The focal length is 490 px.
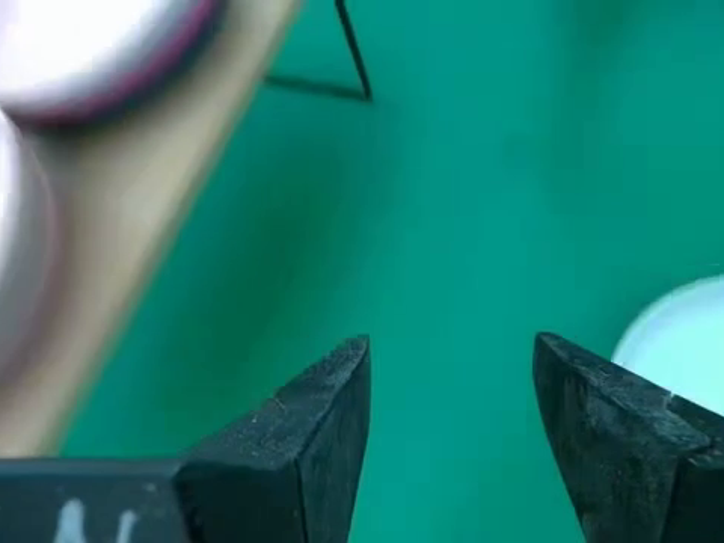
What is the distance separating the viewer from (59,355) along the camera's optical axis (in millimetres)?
253

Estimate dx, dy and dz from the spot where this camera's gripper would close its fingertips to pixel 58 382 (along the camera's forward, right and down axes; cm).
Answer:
(13.9, -16.6, 3.3)

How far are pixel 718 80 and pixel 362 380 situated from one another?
0.44 m

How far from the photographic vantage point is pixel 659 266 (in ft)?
1.10

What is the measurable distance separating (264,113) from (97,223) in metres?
0.24

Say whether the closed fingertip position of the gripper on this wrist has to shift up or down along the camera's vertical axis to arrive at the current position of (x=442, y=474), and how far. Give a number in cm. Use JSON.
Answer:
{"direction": "down", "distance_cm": 11.5}

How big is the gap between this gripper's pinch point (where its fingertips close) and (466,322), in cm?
25.8

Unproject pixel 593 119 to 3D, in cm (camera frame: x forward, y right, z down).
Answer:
(39.2, 19.4, -12.7)

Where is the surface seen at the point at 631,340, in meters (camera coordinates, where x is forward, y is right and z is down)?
(0.314, 0.183, 0.047)

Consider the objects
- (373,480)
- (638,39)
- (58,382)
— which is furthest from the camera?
(638,39)

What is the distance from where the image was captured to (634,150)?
37.3cm

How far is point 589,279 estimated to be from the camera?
1.133 feet

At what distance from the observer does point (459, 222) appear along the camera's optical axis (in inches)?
15.38

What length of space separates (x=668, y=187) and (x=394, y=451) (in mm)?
286

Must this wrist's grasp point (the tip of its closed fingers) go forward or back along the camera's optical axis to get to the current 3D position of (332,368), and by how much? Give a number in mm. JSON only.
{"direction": "back", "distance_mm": 21}

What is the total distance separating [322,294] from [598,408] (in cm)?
33.2

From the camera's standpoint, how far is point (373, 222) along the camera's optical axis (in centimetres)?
41.1

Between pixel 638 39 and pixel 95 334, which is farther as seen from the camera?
pixel 638 39

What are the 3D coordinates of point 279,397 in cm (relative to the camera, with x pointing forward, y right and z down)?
(7.6, -1.2, 1.9)

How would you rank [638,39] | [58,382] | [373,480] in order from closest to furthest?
[58,382] → [373,480] → [638,39]

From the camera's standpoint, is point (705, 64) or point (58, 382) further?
point (705, 64)

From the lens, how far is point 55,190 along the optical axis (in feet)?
0.99

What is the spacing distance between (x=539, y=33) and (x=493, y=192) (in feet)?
0.56

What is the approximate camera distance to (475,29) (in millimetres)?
458

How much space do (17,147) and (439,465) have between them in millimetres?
294

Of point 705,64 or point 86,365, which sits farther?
point 705,64

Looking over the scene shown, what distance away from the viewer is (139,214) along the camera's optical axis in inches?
10.96
